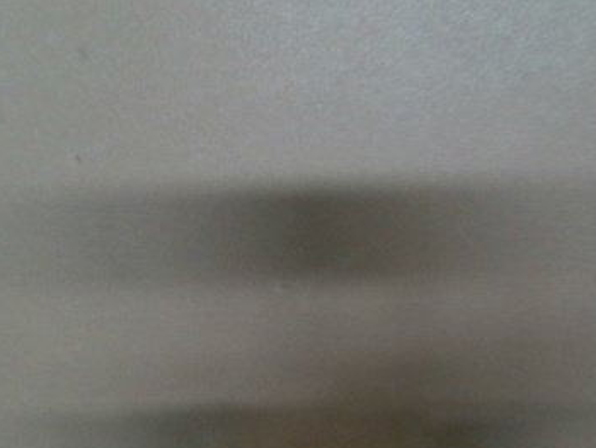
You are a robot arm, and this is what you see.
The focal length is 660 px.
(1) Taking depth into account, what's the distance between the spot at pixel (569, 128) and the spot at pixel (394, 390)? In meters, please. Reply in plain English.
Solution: Around 0.097 metres, point to point.
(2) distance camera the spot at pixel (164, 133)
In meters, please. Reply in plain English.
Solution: 0.202 metres.
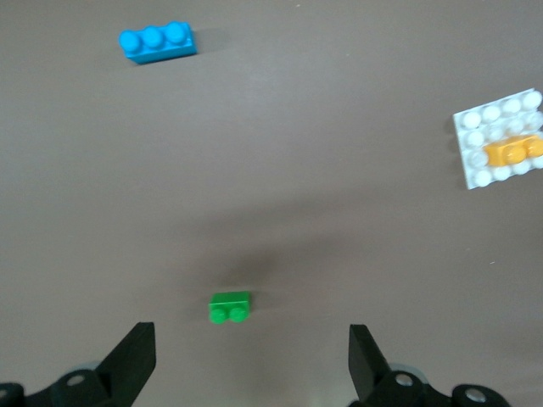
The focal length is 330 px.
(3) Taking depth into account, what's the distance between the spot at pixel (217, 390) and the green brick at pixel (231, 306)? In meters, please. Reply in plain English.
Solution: Around 0.201 metres, point to point.
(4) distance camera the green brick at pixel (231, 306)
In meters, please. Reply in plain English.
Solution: 0.535 metres.
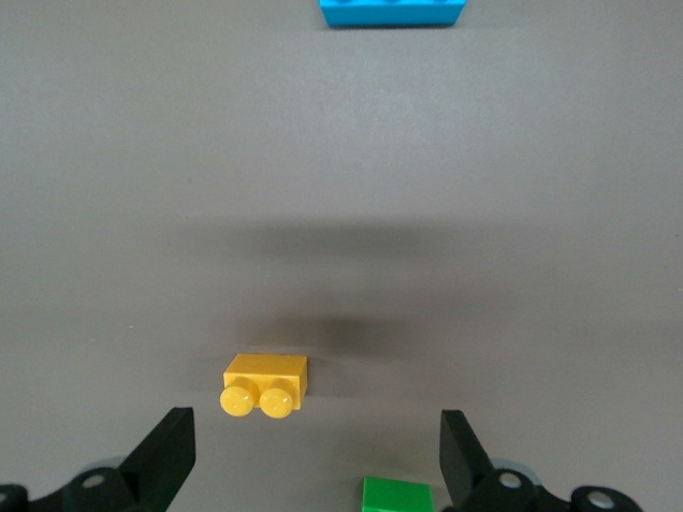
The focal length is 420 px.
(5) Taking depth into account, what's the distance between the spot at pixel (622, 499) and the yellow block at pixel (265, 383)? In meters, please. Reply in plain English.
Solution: Around 0.274 metres, point to point.
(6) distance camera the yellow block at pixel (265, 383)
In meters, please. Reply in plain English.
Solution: 0.332 metres.
